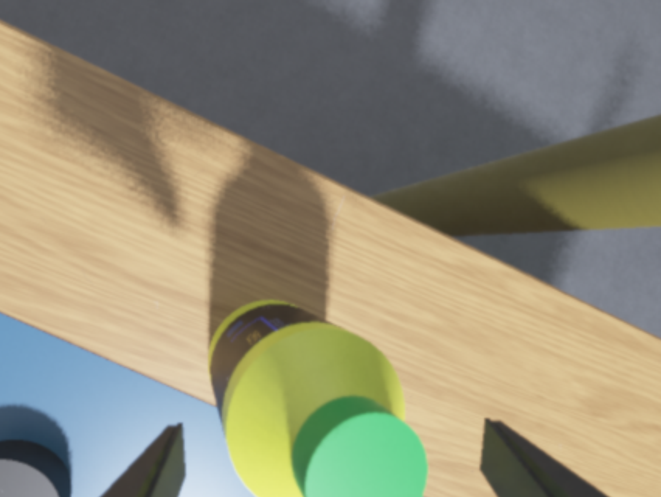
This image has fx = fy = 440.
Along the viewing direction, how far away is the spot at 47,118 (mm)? Around 177 mm.
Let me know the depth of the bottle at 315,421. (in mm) About 103 mm from the camera.
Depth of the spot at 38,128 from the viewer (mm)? It's 176 mm away.
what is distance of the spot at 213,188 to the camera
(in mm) It's roughly 199 mm from the lens.
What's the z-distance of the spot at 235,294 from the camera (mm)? That's 202 mm.
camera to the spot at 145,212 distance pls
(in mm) It's roughly 189 mm from the lens.
